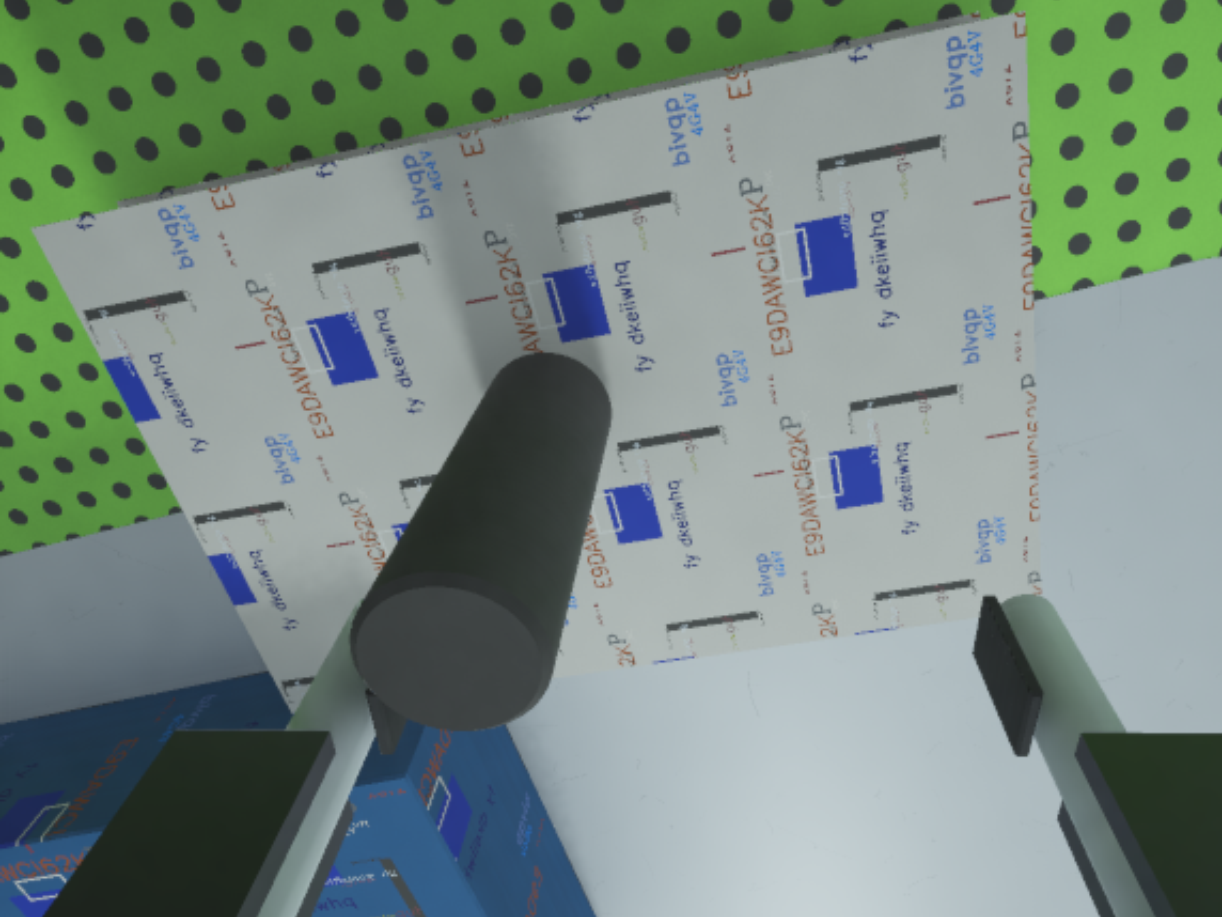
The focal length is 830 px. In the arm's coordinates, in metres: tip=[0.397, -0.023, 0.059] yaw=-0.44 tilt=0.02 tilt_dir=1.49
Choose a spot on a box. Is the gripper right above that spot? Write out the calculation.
Box: pixel (400, 851)
Where the gripper would land: (702, 469)
Offset right in the image ≈ -0.075 m
Offset up in the image ≈ -0.096 m
Image right, in the arm's axes = (cos(yaw), sin(yaw)) = (cos(-0.44), sin(-0.44)) = (0.905, -0.426)
Image up, in the arm's axes = (-sin(yaw), cos(yaw)) = (0.426, 0.905)
Move = offset right × image right + offset up × image up = -0.075 × (0.905, -0.426) + (-0.096) × (0.426, 0.905) = (-0.109, -0.055) m
New position = tip + move = (0.397, -0.023) + (-0.109, -0.055) = (0.288, -0.078) m
Length of the move = √((-0.109)² + (-0.055)²) = 0.122 m
Lined up (within 0.02 m)? 0.122 ≥ 0.02, so no
